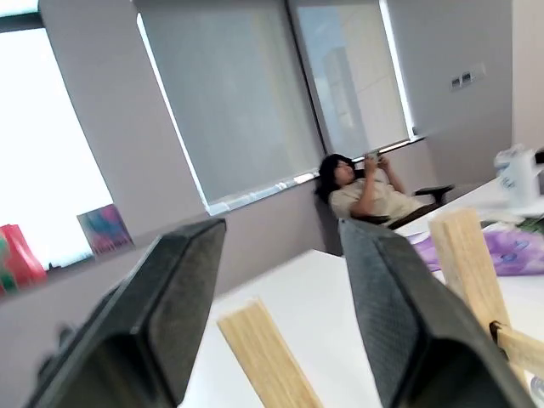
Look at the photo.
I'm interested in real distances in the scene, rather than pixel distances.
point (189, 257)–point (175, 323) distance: 0.6 in
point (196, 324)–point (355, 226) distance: 2.3 in
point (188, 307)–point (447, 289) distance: 2.5 in
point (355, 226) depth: 3.3 in
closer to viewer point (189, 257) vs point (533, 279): Point (189, 257)
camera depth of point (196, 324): 2.9 in
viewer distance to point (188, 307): 2.7 in
